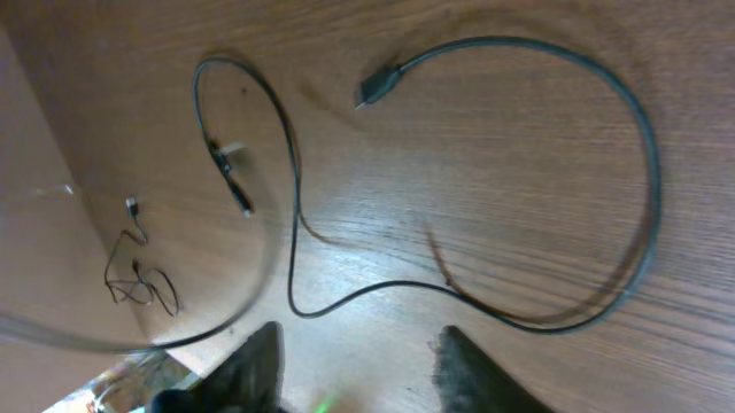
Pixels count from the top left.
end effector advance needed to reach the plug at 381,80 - 175 mm
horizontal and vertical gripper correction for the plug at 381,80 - right: 10 mm and up: 45 mm
